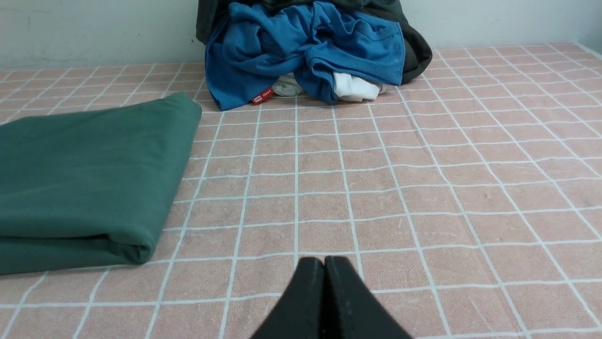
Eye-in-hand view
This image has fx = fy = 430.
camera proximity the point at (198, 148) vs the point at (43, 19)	point at (198, 148)
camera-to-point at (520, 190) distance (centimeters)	40.0
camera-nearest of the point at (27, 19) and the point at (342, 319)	point at (342, 319)
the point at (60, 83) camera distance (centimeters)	66.9
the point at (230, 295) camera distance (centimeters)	30.8
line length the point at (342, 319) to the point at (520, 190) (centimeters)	37.0
